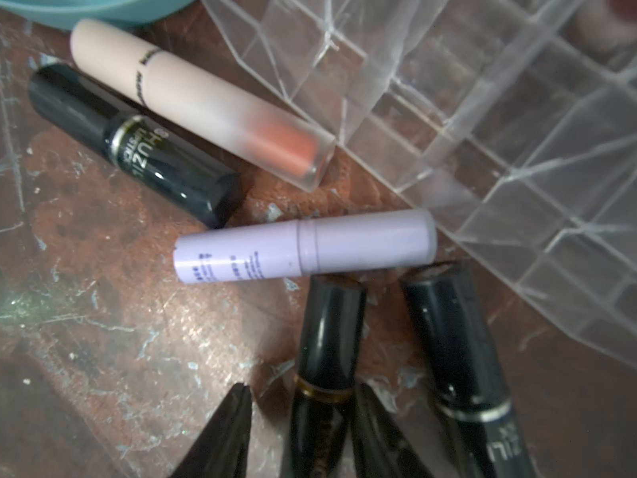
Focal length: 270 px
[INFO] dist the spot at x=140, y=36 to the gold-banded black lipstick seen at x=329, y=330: 4.8 inches
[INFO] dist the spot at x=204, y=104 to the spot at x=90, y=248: 2.9 inches
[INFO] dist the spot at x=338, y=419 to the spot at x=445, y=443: 1.8 inches
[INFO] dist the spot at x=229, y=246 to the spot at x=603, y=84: 4.8 inches
